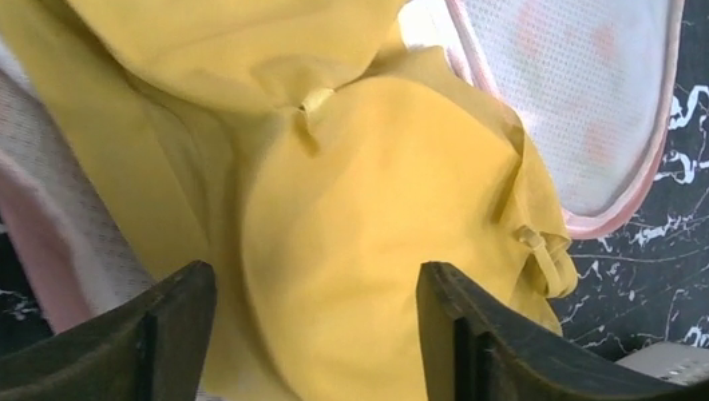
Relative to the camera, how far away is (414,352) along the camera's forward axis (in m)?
0.193

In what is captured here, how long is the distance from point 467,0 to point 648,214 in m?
0.207

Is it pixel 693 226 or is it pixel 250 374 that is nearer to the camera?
pixel 250 374

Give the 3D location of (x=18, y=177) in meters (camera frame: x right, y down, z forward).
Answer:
(-0.081, -0.006, 0.138)

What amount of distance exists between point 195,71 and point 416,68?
3.05 inches

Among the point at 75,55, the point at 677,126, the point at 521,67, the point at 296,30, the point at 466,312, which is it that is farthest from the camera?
the point at 677,126

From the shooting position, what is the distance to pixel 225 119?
5.68 inches

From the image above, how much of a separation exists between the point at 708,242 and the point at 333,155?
0.370m

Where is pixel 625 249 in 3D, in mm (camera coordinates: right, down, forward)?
(162, 29, 348)

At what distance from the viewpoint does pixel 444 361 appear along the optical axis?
114 mm

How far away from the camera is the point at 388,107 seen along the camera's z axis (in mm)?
174

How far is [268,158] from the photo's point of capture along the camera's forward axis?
0.145 meters

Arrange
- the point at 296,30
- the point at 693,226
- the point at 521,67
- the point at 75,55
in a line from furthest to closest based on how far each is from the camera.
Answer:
the point at 693,226 > the point at 521,67 > the point at 296,30 > the point at 75,55

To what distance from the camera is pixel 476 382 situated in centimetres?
9.0

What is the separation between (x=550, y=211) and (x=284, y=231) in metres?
0.126

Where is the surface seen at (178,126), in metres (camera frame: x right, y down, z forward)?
(-0.044, -0.018, 0.143)

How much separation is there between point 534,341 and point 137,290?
0.355 feet

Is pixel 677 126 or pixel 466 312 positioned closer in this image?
pixel 466 312

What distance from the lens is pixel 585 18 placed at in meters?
0.286

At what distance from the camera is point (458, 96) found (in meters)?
0.198

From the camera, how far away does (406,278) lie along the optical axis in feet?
0.619

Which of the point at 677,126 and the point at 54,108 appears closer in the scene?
the point at 54,108

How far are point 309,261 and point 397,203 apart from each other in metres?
0.037
